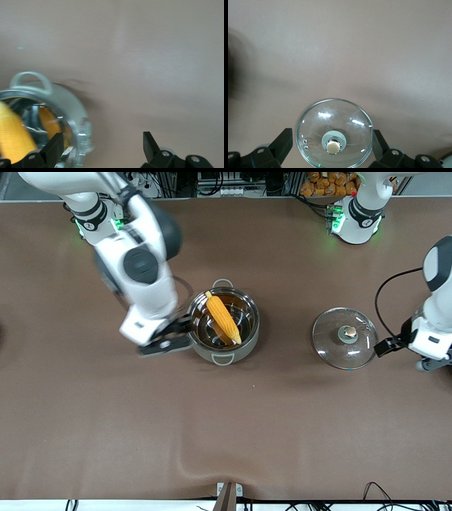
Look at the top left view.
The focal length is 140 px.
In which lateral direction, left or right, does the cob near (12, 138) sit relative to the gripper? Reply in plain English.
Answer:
With respect to the fingers, the cob near (12, 138) is located on the left.
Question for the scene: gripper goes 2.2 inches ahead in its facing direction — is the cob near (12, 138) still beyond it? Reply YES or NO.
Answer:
YES
